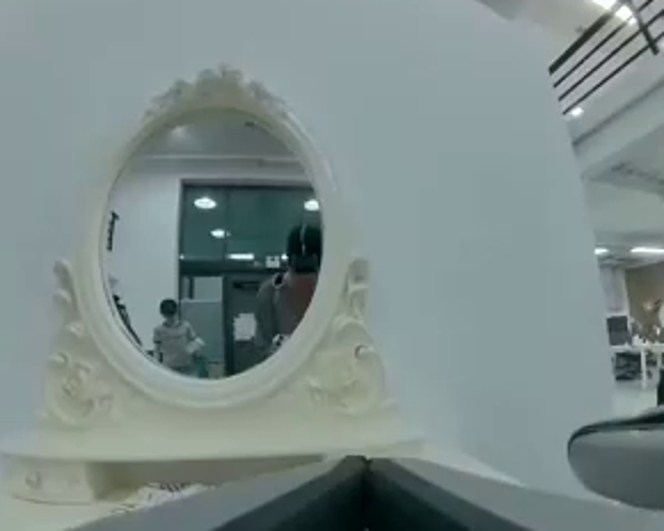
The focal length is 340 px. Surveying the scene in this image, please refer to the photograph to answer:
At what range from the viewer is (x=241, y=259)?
2.372 ft

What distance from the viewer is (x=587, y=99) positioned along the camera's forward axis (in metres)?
2.756

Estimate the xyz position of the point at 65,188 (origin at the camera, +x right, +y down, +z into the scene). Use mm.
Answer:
(-573, -172, 651)

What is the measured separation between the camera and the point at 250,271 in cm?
72.0

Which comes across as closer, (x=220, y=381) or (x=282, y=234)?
(x=220, y=381)

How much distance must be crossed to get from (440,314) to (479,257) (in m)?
0.185

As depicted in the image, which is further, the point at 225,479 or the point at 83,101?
the point at 83,101

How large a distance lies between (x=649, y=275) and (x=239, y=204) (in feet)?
20.982

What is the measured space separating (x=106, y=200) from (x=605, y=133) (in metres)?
3.575

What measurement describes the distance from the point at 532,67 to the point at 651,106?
2.052 m

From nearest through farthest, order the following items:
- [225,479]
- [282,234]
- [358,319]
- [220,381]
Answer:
[225,479] → [220,381] → [358,319] → [282,234]

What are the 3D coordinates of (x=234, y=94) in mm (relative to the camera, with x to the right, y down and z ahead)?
(-222, -385, 739)

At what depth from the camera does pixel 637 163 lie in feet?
9.721

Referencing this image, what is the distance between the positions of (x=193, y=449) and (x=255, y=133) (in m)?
0.659

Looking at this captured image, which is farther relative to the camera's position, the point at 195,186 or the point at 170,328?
the point at 195,186

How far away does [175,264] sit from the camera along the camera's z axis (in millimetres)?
697

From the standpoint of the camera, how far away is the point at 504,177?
0.877 m

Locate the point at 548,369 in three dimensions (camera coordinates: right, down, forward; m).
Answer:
(0.549, 0.261, 0.754)

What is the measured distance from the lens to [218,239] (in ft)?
2.380

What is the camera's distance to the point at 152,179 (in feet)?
2.369

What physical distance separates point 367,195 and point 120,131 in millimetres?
574

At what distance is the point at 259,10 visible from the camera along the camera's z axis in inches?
33.70

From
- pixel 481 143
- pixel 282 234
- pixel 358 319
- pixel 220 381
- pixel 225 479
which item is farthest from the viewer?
pixel 481 143
